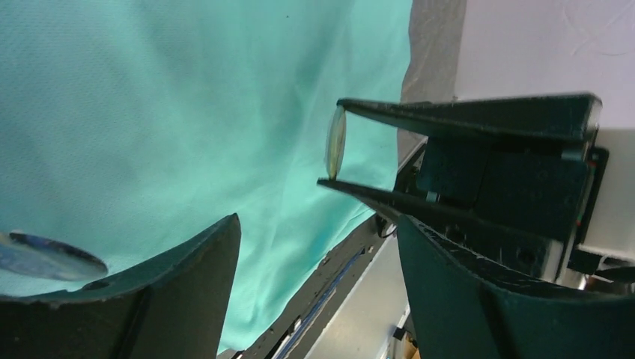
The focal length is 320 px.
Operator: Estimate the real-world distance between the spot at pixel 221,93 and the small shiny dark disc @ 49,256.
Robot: approx 11.3cm
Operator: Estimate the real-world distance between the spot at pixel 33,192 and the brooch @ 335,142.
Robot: approx 13.4cm
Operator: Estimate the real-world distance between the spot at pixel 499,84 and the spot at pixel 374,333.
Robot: approx 56.7cm
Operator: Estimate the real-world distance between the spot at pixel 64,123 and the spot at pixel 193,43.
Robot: approx 7.0cm
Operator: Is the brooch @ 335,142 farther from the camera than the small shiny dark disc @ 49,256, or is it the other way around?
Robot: The brooch is more distant.
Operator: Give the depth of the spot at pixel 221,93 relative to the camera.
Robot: Looks like 18.5cm.
